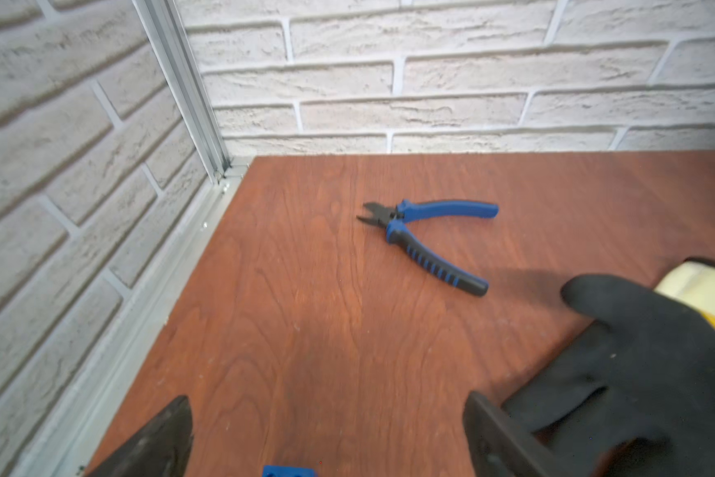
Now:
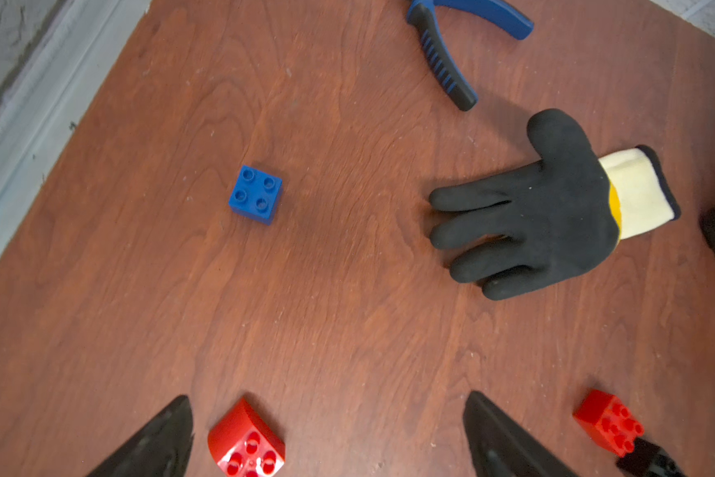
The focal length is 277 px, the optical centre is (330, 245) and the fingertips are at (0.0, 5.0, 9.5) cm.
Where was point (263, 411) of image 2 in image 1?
out of view
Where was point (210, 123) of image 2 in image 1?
[225, 413]
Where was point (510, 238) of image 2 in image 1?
[644, 441]
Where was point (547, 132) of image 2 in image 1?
[591, 300]
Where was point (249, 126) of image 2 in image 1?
[266, 401]
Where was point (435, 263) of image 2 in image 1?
out of view
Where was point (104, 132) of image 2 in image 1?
[109, 470]
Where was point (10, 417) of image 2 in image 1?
out of view
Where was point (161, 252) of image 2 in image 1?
out of view
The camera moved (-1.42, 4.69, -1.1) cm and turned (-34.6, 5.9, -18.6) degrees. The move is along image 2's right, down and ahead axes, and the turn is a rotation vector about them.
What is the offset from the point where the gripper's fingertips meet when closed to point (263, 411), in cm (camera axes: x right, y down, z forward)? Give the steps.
Same point in image 1: out of view, so can't triangulate
Estimated depth ~ 20.8 cm
Right of the camera ~ -5.0 cm
Down from the camera ~ 11.7 cm
From the fingertips = (right, down, depth) - fingertips = (-5.0, 11.7, 20.8) - (0.0, 5.0, 9.5) = (-5.0, 6.7, 11.3) cm
Between the fingers? no
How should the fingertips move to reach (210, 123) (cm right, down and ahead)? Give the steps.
Same point in image 1: (225, 413)
Lens distortion: small, but non-square pixels can throw off triangulation
Estimated depth ~ 23.1 cm
Right of the camera ~ -10.0 cm
Down from the camera ~ -9.6 cm
From the fingertips = (right, down, depth) - fingertips = (-10.0, -9.6, 23.1) - (0.0, 5.0, 9.5) = (-10.0, -14.6, 13.6) cm
Between the fingers? no
